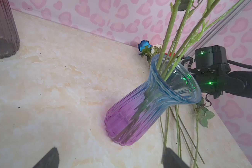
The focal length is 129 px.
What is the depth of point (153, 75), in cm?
20.8
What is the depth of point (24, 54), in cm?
38.5
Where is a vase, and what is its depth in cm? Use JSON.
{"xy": [139, 114], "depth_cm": 26.6}
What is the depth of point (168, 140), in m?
0.42
